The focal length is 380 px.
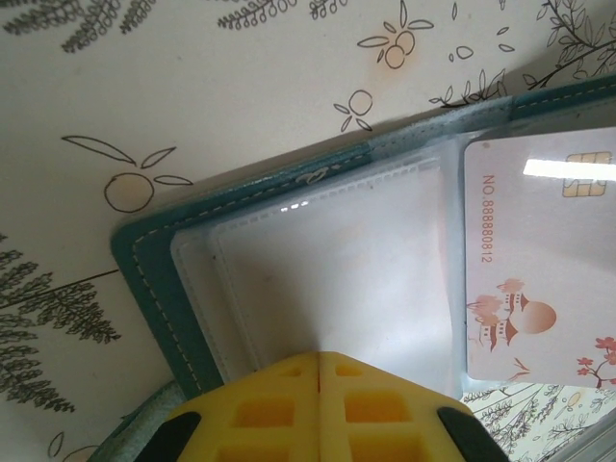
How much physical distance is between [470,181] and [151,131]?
0.076m

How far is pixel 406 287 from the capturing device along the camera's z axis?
100mm

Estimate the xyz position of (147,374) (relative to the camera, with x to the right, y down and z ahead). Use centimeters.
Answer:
(-3.8, 3.3, 8.6)

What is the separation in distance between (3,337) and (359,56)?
0.298 feet

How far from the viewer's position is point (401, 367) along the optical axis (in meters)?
0.111

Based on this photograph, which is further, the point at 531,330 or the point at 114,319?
the point at 531,330

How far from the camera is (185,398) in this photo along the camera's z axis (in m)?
0.090

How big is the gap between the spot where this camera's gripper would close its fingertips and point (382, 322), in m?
0.021

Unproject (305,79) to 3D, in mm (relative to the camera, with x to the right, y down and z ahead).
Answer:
(-1, -31, 77)

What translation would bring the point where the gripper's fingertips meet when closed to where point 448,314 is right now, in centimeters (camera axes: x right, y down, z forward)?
(3.9, -1.0, 1.8)

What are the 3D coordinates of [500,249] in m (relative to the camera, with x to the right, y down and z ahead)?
(0.052, 0.005, 0.102)

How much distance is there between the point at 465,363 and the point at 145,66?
0.126 meters

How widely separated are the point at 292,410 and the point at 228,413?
0.038 feet

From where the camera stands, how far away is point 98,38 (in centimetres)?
6.1

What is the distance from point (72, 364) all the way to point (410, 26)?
10.3cm

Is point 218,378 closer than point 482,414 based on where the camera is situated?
Yes

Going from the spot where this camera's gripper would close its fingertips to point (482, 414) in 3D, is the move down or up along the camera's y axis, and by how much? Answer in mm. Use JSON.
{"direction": "down", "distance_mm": 43}

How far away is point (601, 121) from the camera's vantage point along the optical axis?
0.089 metres

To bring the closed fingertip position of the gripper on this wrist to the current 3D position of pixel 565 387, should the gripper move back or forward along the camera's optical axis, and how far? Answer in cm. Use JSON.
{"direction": "forward", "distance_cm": 8.8}

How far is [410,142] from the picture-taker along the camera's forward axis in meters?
0.089

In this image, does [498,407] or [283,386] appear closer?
[283,386]

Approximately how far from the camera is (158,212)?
7.4 cm

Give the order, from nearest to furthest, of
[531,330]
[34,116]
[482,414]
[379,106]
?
[34,116], [379,106], [531,330], [482,414]

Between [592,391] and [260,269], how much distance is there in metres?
0.212

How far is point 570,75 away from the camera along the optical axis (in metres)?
0.108

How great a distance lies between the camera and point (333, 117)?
83 mm

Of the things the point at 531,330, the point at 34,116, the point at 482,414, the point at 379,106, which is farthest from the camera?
the point at 482,414
